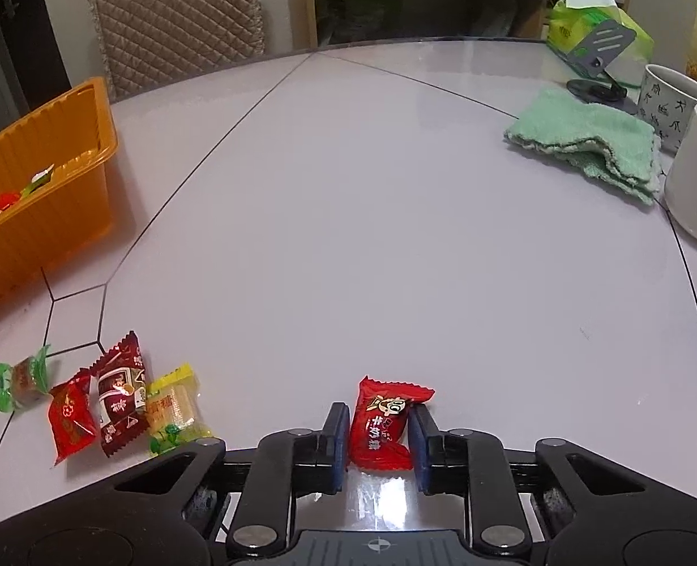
measured depth of the chair located at 175,1 = 31.9 in
depth order pixel 303,103 vs pixel 526,443 - farther = pixel 303,103
pixel 628,174 range from camera = 9.9 in
